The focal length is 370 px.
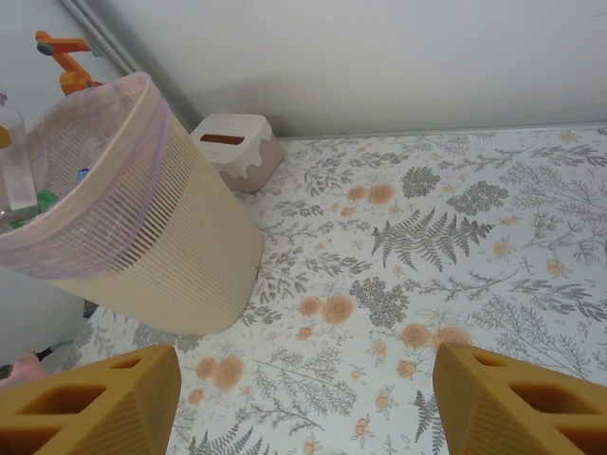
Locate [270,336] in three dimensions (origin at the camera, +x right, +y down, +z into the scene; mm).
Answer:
(-46, 151, 512)

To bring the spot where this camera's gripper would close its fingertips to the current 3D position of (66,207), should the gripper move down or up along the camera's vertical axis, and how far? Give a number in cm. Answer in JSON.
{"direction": "up", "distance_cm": 5.2}

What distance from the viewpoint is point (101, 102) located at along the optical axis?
50.5 centimetres

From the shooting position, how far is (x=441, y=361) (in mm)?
91

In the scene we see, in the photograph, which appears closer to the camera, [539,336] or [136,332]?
[539,336]

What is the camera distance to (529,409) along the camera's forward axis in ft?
0.203

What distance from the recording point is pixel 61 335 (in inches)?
29.29

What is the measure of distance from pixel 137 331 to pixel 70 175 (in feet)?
0.901

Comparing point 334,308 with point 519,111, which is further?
point 519,111

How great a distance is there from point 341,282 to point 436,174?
214mm

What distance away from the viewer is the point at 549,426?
0.057m

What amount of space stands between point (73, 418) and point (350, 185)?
0.577m

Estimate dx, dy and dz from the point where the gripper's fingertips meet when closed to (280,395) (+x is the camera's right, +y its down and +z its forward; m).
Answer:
(-0.030, 0.173, 0.363)

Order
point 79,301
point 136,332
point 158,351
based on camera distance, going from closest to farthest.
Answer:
point 158,351 → point 136,332 → point 79,301

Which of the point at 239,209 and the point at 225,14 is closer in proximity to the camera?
the point at 239,209

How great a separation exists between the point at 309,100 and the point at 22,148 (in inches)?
19.05

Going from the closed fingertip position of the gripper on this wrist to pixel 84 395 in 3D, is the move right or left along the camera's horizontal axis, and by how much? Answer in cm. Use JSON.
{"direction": "left", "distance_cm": 4.3}

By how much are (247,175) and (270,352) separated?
12.71 inches

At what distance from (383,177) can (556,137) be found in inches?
9.37

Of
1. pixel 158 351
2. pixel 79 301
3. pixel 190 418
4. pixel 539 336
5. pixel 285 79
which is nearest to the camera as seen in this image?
pixel 158 351

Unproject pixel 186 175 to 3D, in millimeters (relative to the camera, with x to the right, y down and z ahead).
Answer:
(-142, -61, 449)

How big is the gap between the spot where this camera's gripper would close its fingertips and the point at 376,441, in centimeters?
35.2

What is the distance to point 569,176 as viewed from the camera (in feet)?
1.509

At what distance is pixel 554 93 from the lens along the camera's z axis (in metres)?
0.521

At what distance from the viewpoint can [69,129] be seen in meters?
0.531

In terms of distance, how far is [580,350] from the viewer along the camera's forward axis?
353mm

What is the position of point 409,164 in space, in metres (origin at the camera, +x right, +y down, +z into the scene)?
(0.165, -0.098, 0.588)
